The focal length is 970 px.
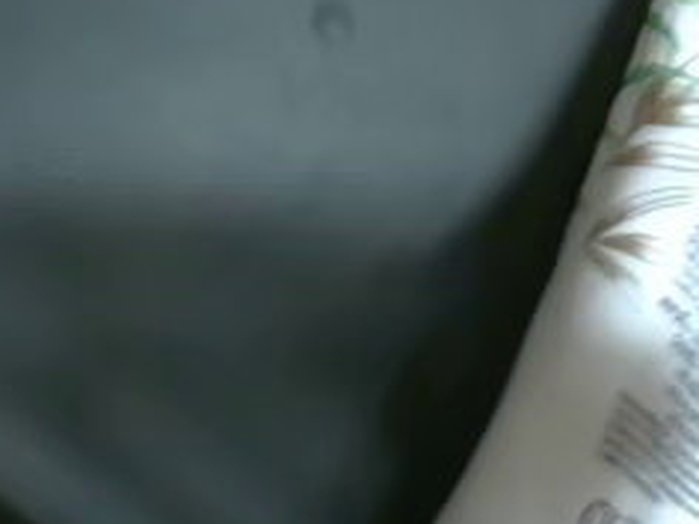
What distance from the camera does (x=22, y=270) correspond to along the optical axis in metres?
0.15

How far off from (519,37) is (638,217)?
39 millimetres

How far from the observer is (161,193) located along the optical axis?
0.501 feet

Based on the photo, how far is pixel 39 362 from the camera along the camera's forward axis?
0.15m

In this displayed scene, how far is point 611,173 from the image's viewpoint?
0.15 metres

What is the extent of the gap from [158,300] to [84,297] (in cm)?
1.1

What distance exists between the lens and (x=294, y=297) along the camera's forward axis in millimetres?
158

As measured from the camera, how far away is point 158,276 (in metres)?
0.15

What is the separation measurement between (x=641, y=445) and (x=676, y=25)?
2.67 inches

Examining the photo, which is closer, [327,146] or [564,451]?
[564,451]

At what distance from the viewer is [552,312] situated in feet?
0.48

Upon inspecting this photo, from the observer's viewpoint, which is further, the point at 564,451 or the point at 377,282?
the point at 377,282

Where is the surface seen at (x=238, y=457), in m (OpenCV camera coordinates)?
(-0.017, 0.032, 0.158)

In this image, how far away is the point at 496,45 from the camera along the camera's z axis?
16.1cm

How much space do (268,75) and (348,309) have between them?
0.129 ft

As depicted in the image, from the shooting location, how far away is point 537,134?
163mm

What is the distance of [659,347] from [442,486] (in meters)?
0.05

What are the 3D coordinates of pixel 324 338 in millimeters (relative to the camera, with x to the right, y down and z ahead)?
(-4, 13, 159)

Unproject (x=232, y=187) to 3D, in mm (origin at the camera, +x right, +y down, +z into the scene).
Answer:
(-18, -12, 155)

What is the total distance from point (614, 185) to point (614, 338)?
2.5 cm
